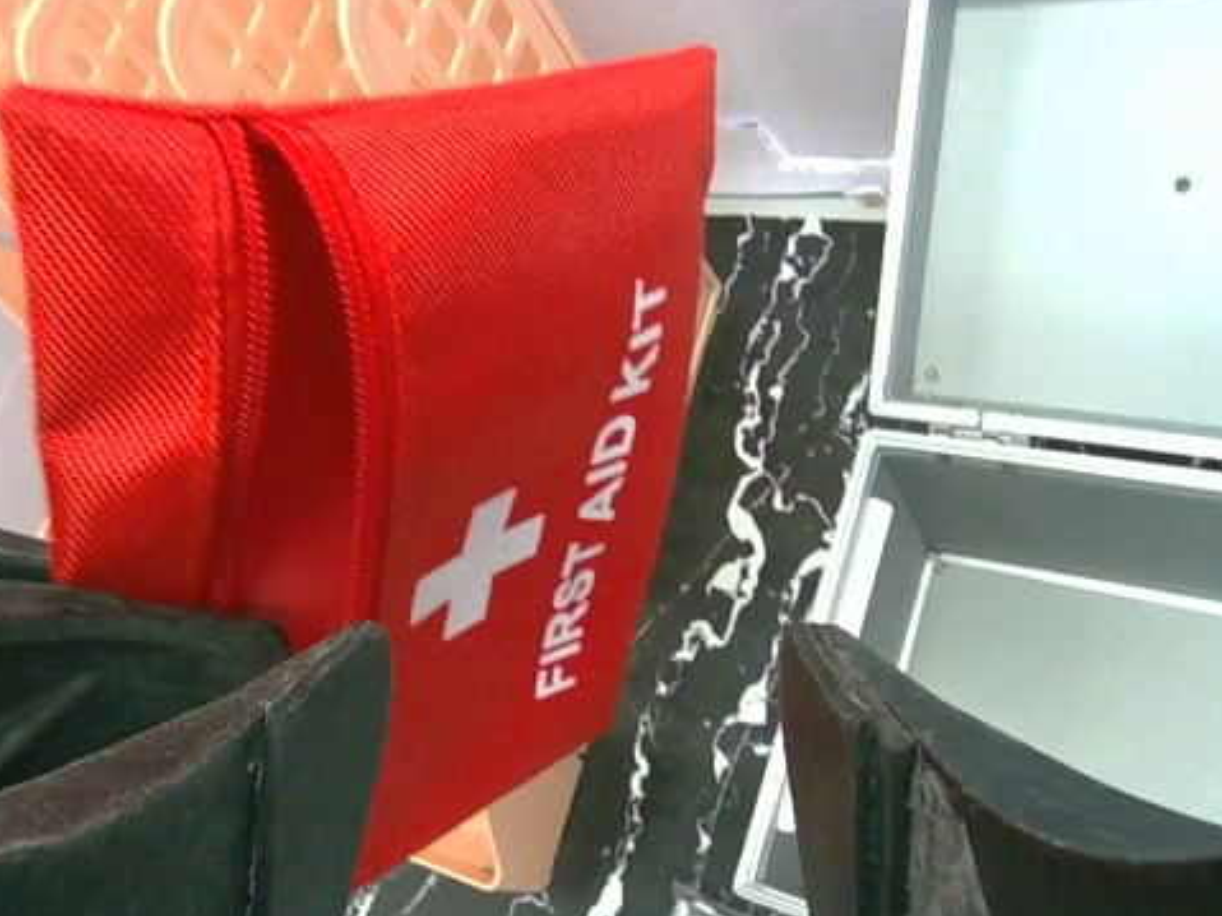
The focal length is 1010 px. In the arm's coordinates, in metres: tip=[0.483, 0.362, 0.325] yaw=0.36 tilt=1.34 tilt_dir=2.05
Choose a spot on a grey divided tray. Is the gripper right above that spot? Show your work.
Grey divided tray: at (1149, 516)
Going straight down, the gripper lands at: (935, 853)
Gap right in the image ~ 0.096 m
Gap up in the image ~ 0.091 m
Image right, in the arm's axes = (cos(yaw), sin(yaw)) = (cos(0.36), sin(0.36)) = (0.936, 0.352)
Image up, in the arm's axes = (-sin(yaw), cos(yaw)) = (-0.352, 0.936)
Move = gap right * image right + gap up * image up = 0.096 * (0.936, 0.352) + 0.091 * (-0.352, 0.936) = (0.058, 0.119) m
New position = tip + move = (0.483, 0.362) + (0.058, 0.119) = (0.541, 0.481) m
Length of the move = sqrt(0.058**2 + 0.119**2) = 0.132 m
Lined up (within 0.02 m)? 0.132 >= 0.02, so no
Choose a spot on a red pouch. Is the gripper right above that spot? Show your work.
Red pouch: at (366, 345)
Going straight down, the gripper lands at: (935, 853)
Gap right in the image ~ -0.015 m
Gap up in the image ~ 0.033 m
Image right, in the arm's axes = (cos(yaw), sin(yaw)) = (cos(0.36), sin(0.36)) = (0.936, 0.352)
Image up, in the arm's axes = (-sin(yaw), cos(yaw)) = (-0.352, 0.936)
Move = gap right * image right + gap up * image up = -0.015 * (0.936, 0.352) + 0.033 * (-0.352, 0.936) = (-0.026, 0.026) m
New position = tip + move = (0.483, 0.362) + (-0.026, 0.026) = (0.457, 0.388) m
Length of the move = sqrt((-0.026)**2 + 0.026**2) = 0.037 m
Lined up (within 0.02 m)? 0.037 >= 0.02, so no
